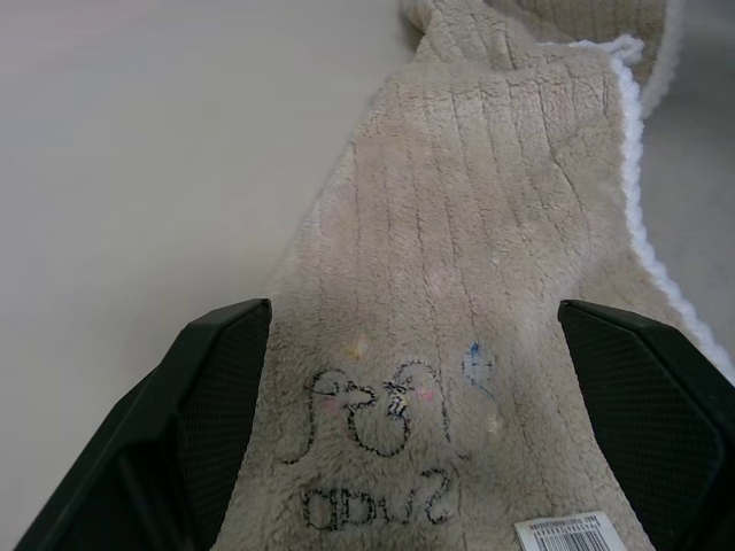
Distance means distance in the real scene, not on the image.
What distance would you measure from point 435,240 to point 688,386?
0.259ft

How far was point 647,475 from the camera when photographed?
71mm

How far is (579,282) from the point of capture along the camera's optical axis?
0.452 feet

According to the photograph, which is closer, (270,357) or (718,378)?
(718,378)

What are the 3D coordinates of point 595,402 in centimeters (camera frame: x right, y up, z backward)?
(4.4, -2.4, -8.8)

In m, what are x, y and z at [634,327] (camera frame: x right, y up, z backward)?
(0.046, -0.009, -0.077)

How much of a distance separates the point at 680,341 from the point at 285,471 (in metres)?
0.08

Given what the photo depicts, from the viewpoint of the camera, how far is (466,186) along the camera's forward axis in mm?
147

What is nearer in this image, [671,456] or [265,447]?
[671,456]

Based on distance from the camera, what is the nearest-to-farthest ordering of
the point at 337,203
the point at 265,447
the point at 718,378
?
the point at 718,378 < the point at 265,447 < the point at 337,203

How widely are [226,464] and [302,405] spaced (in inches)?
1.25

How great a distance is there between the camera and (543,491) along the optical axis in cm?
10.6

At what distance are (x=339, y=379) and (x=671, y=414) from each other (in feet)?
0.22

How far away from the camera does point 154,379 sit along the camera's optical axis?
65 mm

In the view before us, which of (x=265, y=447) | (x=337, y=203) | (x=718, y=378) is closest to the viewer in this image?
(x=718, y=378)

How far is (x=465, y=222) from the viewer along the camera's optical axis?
13.9 centimetres

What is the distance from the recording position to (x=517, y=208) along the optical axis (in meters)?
0.14

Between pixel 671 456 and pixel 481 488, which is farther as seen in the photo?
pixel 481 488

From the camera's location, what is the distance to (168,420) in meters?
0.06

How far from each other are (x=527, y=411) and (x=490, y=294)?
32 mm

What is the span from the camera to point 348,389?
10.8 cm

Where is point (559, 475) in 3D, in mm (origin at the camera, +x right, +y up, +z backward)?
(45, -47, -106)

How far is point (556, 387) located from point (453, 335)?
0.093 feet
